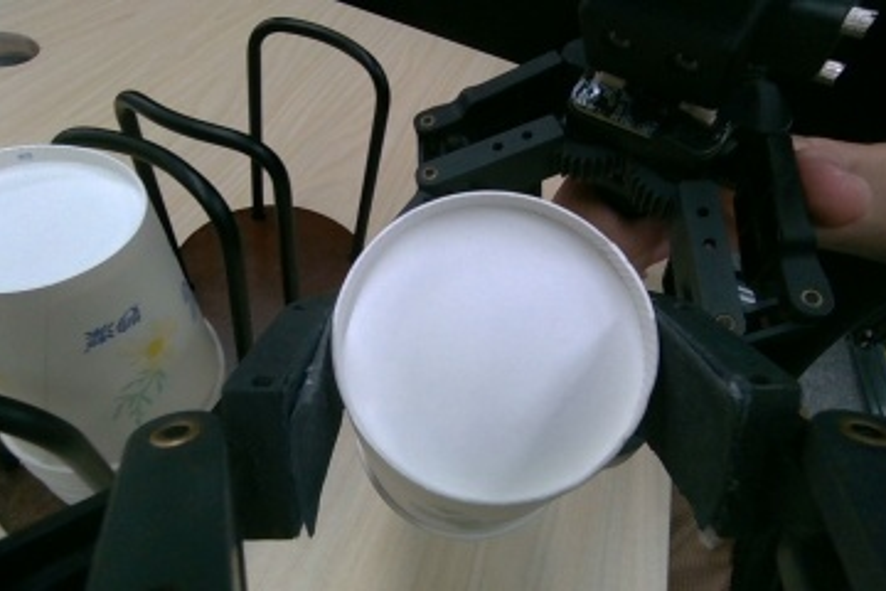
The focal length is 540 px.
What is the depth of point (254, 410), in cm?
6.9
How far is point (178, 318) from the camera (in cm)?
16.0
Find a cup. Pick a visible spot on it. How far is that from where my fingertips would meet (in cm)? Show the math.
Where the fingertips would meet: at (481, 331), depth ≈ 11.4 cm
Cup: at (495, 331), depth ≈ 8.6 cm
Ahead = object depth − fingertip depth = 8.6 − 11.4 = -2.8 cm
Right of the fingertips ≈ 0.0 cm
Down from the fingertips ≈ -0.2 cm
Straight-line distance = √(ahead² + right² + down²) = √((-2.8)² + 0.0² + (-0.2)²) = 2.8 cm
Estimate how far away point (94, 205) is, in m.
0.139
